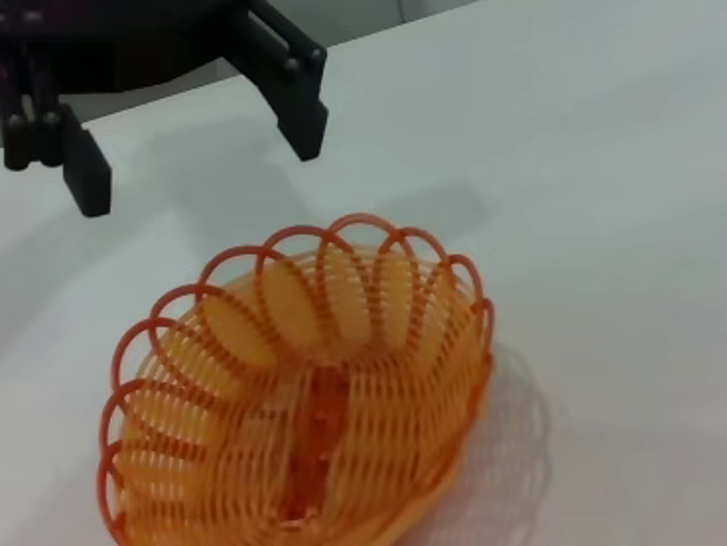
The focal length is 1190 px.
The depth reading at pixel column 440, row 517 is 43 centimeters.
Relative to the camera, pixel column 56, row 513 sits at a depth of 47 centimeters.
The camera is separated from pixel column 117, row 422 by 51 centimeters.
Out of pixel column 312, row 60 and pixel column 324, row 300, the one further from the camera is pixel column 324, row 300.
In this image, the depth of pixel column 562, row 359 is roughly 49 centimeters.
